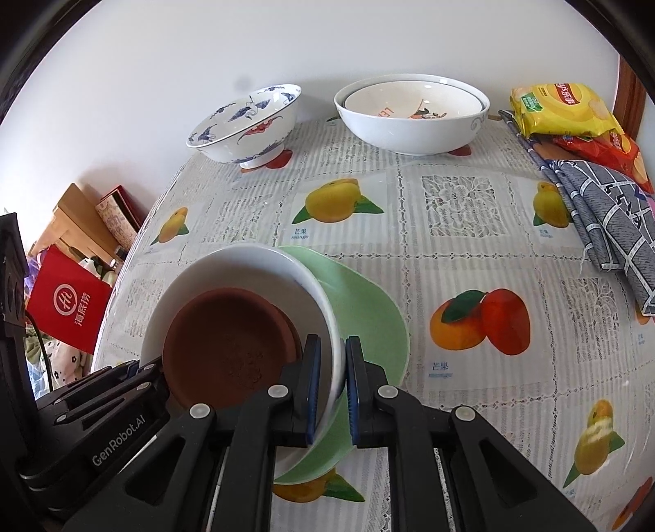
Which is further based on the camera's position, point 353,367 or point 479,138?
point 479,138

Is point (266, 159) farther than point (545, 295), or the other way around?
point (266, 159)

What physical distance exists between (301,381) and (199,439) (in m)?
0.042

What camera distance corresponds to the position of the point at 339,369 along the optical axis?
0.089m

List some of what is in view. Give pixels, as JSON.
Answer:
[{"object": "red bag", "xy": [68, 305]}, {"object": "checked cloth", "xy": [610, 217]}, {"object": "green plate", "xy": [360, 303]}]

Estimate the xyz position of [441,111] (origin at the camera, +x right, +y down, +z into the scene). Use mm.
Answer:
(158, -244, 282)

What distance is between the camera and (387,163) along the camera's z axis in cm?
27.0

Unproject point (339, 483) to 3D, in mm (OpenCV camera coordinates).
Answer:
(4, 138, 129)

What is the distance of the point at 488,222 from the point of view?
20.2 centimetres

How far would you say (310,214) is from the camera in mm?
247

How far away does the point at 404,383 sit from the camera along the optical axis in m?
0.156

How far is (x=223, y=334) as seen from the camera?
0.409ft

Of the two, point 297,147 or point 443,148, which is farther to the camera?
point 297,147

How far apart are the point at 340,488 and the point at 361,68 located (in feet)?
1.684

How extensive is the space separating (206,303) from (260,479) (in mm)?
99

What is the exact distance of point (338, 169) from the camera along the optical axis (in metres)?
0.282

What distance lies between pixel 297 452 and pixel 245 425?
3.2 centimetres

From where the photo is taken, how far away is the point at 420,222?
21.7 centimetres
